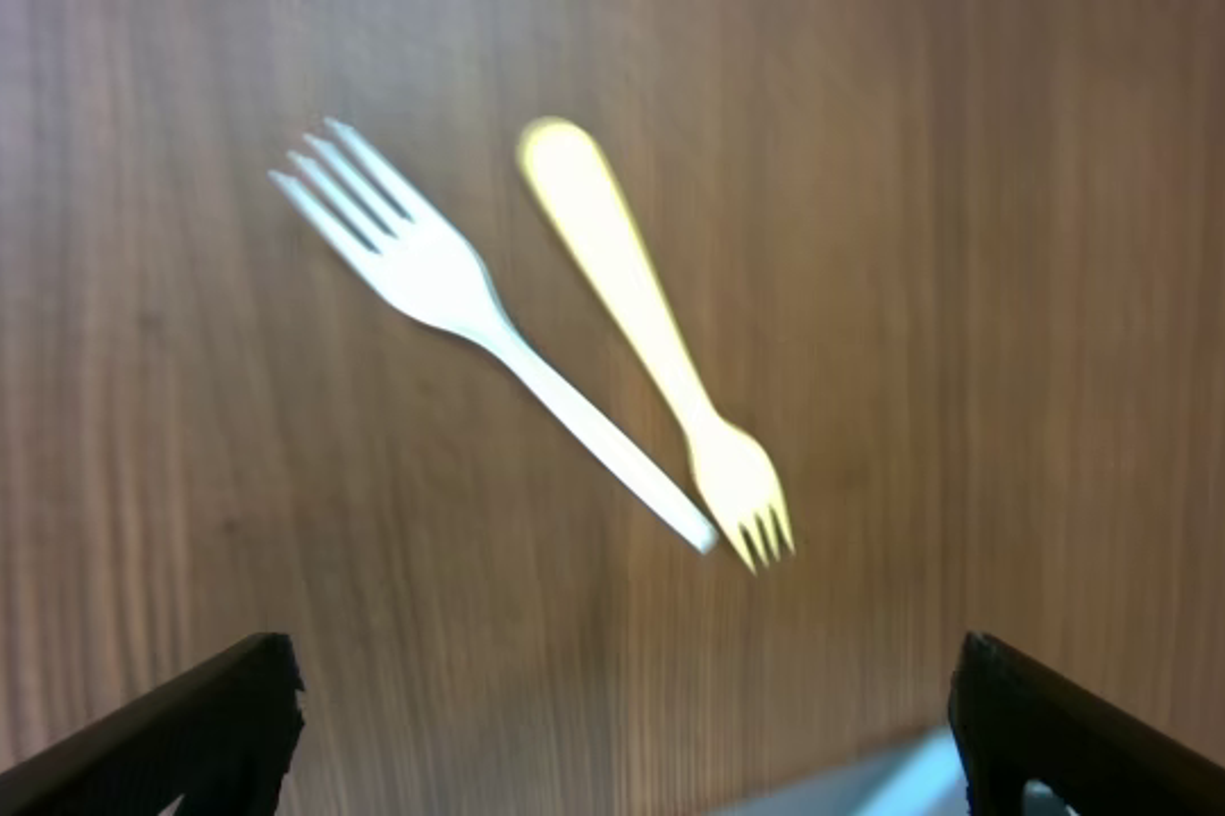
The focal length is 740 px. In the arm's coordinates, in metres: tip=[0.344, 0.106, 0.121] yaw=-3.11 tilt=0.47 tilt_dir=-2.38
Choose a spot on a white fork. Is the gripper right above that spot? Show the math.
White fork: at (409, 252)
Where the gripper would land: (464, 456)
Error right in the image: about -0.014 m
Error up in the image: about 0.060 m
Image right, in the arm's axes = (cos(yaw), sin(yaw)) = (cos(-3.11), sin(-3.11)) = (-1.000, -0.032)
Image up, in the arm's axes = (-sin(yaw), cos(yaw)) = (0.032, -1.000)
Move = error right * image right + error up * image up = -0.014 * (-1.000, -0.032) + 0.060 * (0.032, -1.000) = (0.016, -0.060) m
Goal = tip + move = (0.344, 0.106) + (0.016, -0.060) = (0.360, 0.046) m
Distance to move = sqrt(0.016^2 + (-0.060)^2) = 0.062 m
Lined up (within 0.02 m)? 0.062 >= 0.02, so no
